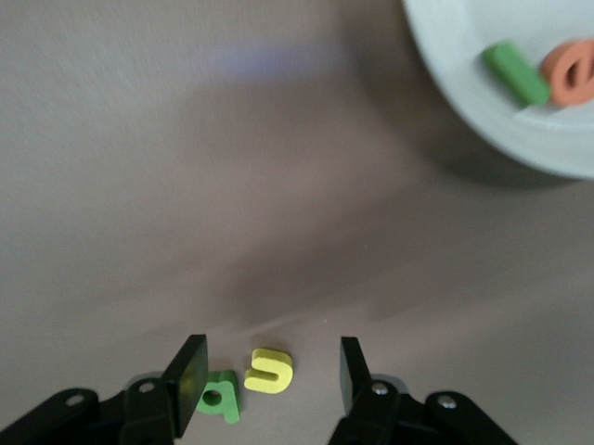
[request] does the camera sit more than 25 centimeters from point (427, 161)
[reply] No
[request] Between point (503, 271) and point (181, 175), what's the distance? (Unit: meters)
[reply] My estimate is 0.170 meters.
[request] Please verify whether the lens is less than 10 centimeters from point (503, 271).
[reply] No
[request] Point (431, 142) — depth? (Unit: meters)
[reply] Point (431, 142) sits about 0.161 meters away.
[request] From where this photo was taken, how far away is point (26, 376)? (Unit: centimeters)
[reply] About 19.2 centimeters.
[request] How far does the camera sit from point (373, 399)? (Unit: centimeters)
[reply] Estimated at 10.8 centimeters.
